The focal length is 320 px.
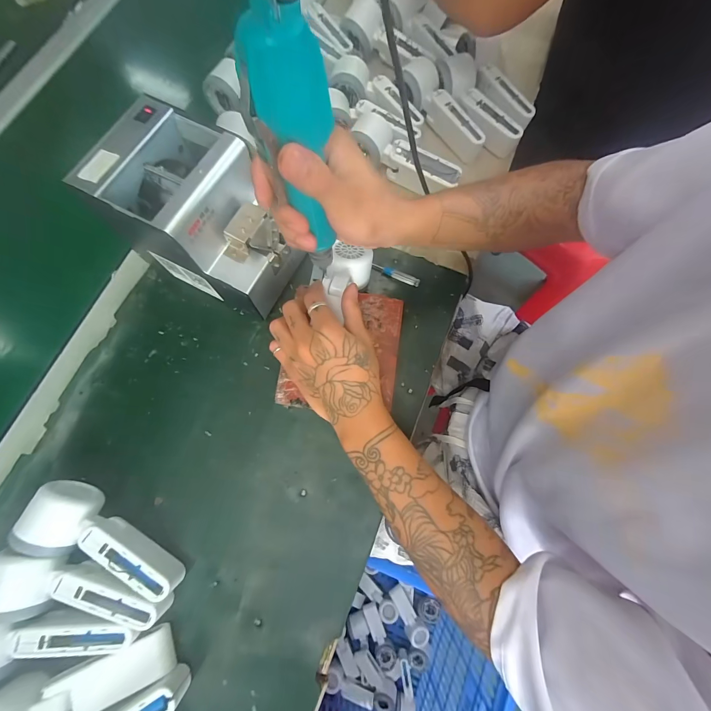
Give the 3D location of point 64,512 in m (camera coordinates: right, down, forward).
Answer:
(-0.288, 0.156, 0.312)

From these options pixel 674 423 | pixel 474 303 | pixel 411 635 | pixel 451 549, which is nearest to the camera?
pixel 674 423

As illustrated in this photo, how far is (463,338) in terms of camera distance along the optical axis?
583 millimetres

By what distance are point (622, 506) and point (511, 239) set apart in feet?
0.868

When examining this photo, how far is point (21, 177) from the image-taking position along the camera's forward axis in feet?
2.646

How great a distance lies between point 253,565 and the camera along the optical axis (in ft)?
1.121

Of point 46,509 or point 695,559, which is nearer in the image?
point 695,559

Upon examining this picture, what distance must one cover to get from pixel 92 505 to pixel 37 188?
0.965 metres

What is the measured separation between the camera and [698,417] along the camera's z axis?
0.641ft

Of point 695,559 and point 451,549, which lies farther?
point 451,549

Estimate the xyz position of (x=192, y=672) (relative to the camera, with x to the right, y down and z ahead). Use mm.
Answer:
(-164, 320, 318)

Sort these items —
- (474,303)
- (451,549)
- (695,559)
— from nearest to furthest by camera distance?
(695,559), (451,549), (474,303)

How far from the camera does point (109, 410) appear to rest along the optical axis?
37.9 centimetres

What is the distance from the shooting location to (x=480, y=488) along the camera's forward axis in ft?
1.578

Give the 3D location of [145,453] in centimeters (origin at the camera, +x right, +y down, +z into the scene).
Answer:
(-24.6, 11.5, 37.1)

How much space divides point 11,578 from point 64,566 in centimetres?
3.7

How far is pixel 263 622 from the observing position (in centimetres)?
32.8

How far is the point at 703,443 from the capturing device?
7.41 inches

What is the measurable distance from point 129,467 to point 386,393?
30.9 cm

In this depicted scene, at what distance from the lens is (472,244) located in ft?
1.112

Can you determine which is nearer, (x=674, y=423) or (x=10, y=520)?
(x=674, y=423)

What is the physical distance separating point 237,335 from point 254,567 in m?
0.268

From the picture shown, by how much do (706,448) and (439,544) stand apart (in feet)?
0.645
